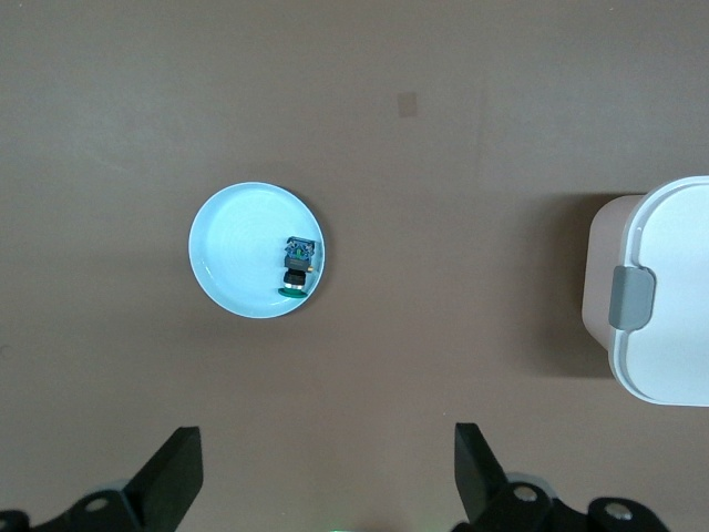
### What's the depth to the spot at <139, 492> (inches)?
It's about 4.5 in away.

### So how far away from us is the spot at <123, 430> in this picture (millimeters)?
Its depth is about 659 mm.

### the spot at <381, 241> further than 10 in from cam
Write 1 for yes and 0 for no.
1

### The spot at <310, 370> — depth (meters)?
Roughly 0.622 m.

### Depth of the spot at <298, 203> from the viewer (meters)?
Looks like 0.563 m.

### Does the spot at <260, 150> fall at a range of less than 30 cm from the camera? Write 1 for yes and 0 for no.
0

